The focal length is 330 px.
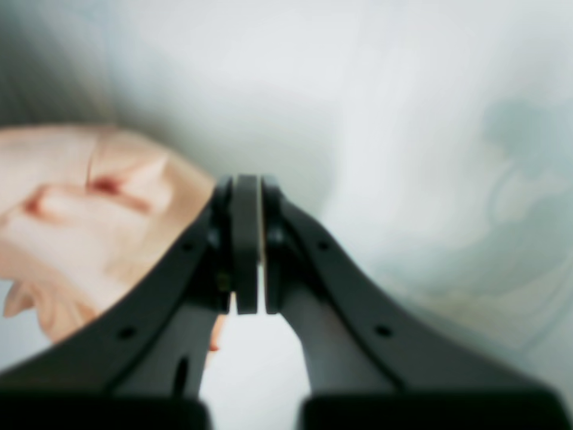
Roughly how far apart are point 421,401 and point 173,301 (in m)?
0.047

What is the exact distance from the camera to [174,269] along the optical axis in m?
0.074

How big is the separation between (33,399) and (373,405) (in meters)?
0.039

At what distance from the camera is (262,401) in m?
0.545

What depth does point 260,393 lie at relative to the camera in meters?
0.551

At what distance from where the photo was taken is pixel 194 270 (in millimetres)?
74

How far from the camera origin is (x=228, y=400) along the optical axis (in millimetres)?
536

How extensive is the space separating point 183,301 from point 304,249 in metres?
0.032

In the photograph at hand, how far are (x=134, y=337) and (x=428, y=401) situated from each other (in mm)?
46

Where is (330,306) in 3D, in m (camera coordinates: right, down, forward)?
(0.009, 0.019, 0.068)

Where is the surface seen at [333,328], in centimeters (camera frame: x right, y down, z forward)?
(0.9, 2.3, 6.8)

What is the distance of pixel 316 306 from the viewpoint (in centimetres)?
7.6

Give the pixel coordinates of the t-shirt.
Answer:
[53, 197]

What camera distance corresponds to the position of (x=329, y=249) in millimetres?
84

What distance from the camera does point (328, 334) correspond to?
0.071 m
